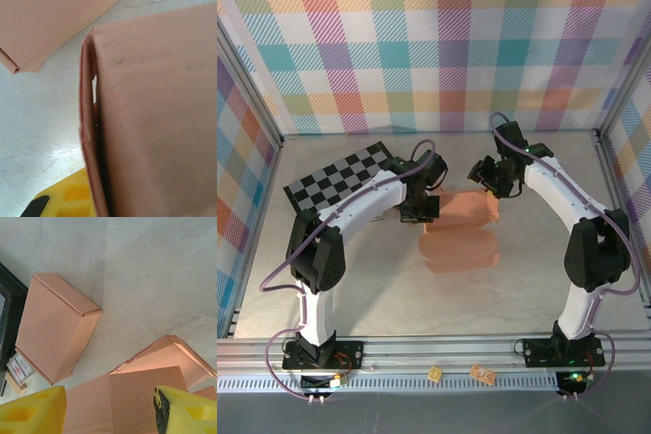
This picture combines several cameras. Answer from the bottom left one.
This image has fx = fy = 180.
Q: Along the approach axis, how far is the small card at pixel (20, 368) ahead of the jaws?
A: 23.5 centimetres
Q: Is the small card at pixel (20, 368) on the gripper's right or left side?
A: left
